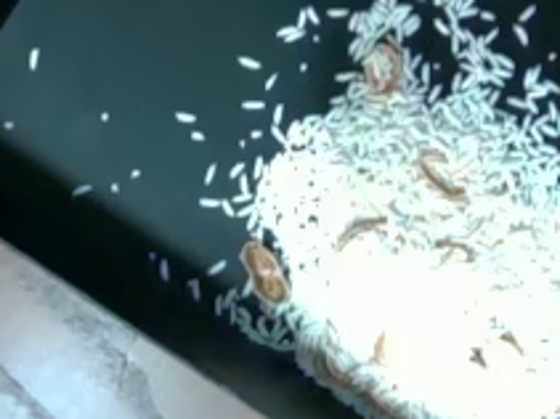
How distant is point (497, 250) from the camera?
10.71 inches

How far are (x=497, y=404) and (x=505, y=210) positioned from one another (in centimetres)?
6.0

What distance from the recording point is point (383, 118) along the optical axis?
27.4cm

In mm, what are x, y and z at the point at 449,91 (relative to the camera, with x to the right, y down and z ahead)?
(53, -37, 274)

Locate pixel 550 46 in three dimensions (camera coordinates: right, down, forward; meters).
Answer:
(0.084, -0.051, 0.274)

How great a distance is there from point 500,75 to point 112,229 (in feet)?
0.43

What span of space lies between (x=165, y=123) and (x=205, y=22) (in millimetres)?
35

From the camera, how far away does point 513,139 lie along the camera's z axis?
27.4 centimetres

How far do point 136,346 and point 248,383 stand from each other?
1.75 inches

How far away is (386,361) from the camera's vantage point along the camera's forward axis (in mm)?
270

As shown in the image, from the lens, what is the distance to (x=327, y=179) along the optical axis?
0.900 ft

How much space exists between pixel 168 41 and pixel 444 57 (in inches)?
3.45

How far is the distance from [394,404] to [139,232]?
0.314 ft

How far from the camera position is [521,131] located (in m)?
0.27

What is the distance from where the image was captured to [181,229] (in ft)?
0.91

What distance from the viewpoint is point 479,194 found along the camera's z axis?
27.3cm

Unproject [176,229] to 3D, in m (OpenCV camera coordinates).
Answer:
(-0.034, 0.006, 0.276)

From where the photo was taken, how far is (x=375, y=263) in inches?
10.70
